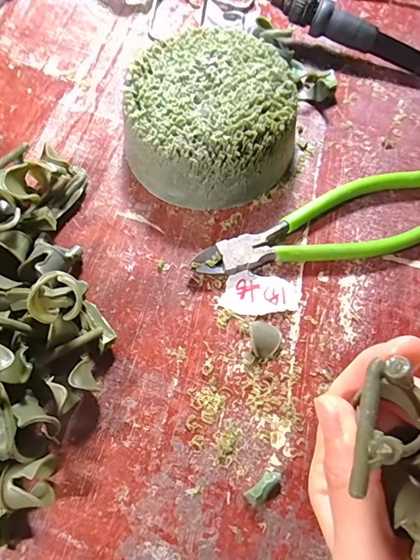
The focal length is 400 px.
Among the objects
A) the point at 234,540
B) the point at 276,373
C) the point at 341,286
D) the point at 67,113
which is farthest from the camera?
the point at 67,113

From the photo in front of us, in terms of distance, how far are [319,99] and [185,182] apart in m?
0.125

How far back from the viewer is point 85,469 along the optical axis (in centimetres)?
19.9

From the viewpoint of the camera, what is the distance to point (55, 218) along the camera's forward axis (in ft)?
0.804

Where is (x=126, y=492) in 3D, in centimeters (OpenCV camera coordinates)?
(-4.2, 10.8, 19.5)

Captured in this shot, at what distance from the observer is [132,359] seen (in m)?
0.221

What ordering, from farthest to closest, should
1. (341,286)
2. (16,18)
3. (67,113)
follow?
(16,18)
(67,113)
(341,286)

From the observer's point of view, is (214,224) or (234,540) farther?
(214,224)

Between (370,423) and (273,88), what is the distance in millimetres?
200

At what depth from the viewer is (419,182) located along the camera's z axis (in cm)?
26.1

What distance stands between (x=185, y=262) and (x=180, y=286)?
0.63 inches

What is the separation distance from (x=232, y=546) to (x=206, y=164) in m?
0.200

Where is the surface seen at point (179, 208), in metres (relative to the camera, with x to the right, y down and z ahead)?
(-0.020, -0.045, 0.259)

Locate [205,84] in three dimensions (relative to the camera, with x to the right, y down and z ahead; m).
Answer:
(-0.003, -0.112, 0.239)

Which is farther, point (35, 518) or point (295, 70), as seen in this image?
point (295, 70)

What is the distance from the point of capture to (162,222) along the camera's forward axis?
25.6 centimetres

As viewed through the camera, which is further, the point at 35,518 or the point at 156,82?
the point at 156,82

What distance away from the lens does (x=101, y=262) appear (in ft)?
0.802

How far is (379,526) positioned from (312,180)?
20.9 cm

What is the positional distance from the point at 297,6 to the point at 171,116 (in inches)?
5.51

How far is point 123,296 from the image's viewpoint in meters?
0.236

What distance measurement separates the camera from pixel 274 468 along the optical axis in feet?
0.657

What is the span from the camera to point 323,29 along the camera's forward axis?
29.4 centimetres
